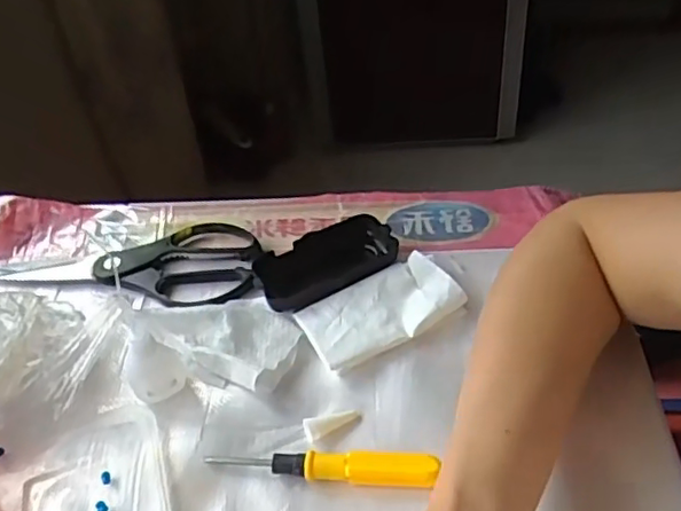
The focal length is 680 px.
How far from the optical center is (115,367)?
0.50m

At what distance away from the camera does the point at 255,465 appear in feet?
1.39

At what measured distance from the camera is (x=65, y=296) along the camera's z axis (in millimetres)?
554

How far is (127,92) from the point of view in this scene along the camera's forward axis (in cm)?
171.6

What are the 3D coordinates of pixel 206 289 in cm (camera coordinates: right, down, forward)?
(-10.6, 2.7, 54.3)

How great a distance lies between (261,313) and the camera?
498mm

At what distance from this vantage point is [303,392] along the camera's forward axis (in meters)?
0.46

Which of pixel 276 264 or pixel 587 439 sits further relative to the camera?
pixel 276 264

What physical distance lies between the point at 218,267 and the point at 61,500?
0.21 metres

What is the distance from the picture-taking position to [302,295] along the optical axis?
507 mm

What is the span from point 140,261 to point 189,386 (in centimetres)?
12.9

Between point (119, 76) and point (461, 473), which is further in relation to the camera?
point (119, 76)

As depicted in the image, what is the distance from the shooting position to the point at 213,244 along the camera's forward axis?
22.53 inches

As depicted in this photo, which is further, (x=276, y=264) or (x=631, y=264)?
(x=276, y=264)

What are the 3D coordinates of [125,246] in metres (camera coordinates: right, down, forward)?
(-0.184, -0.007, 0.585)

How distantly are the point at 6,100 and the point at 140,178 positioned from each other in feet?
1.48

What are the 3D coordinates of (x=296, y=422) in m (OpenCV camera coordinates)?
(-0.029, 0.110, 0.448)

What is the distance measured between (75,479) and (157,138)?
1592 millimetres

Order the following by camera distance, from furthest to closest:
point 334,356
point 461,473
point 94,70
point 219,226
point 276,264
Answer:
point 94,70, point 219,226, point 276,264, point 334,356, point 461,473

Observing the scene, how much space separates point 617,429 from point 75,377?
347mm

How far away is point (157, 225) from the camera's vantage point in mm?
595

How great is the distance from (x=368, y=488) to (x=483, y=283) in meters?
0.19

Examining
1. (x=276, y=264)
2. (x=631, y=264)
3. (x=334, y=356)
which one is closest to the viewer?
(x=631, y=264)
